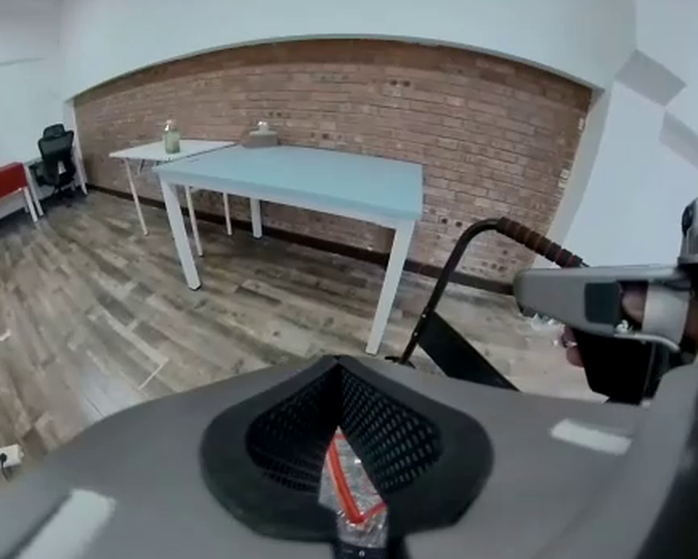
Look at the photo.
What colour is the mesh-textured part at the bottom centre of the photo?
Black
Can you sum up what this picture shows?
A wide-angle view of a room with a wooden-look floor, a brick wall, tables and an office chair, with black and grey equipment close to the camera.
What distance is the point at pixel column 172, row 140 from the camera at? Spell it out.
one hundred one centimetres
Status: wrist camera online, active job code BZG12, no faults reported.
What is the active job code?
BZG12
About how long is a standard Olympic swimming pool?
An Olympic swimming pool is 50 metres long.
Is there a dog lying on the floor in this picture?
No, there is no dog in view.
